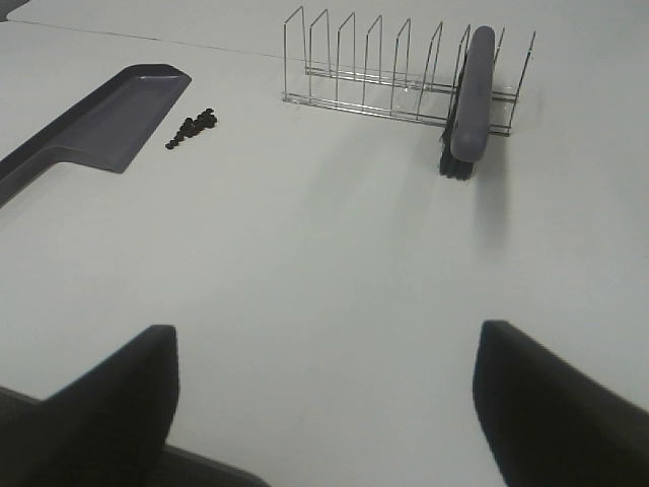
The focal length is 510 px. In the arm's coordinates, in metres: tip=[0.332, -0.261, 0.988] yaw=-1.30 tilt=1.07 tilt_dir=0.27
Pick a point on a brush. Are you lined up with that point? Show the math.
Brush: at (472, 101)
Where the gripper would land if it went straight down: below the picture
Error right in the picture ≈ 0.132 m
Error up in the picture ≈ 0.305 m
Picture right, in the arm's axes = (cos(yaw), sin(yaw)) = (cos(-1.30), sin(-1.30)) = (0.267, -0.964)
Picture up, in the arm's axes = (-sin(yaw), cos(yaw)) = (0.964, 0.267)
Move = error right × picture right + error up × picture up = 0.132 × (0.267, -0.964) + 0.305 × (0.964, 0.267) = (0.329, -0.046) m
Goal = tip + move = (0.332, -0.261) + (0.329, -0.046) = (0.661, -0.307) m
Length of the move = √(0.329² + (-0.046)²) = 0.332 m
Lined up (within 0.02 m)? 0.332 ≥ 0.02, so no
